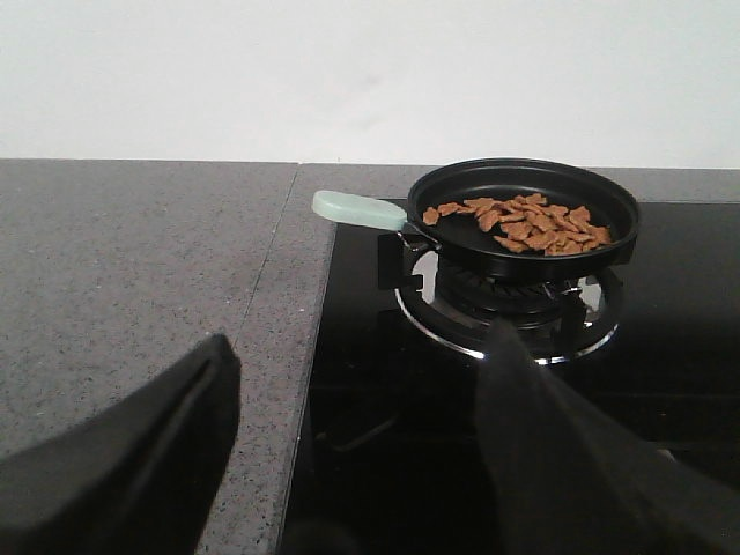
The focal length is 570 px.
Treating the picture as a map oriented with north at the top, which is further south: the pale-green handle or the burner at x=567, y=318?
the burner
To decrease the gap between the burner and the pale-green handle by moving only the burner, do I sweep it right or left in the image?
left
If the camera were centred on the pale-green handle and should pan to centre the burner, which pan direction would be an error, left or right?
left
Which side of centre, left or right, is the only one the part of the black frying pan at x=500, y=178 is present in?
right
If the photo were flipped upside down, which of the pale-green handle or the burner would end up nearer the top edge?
the burner
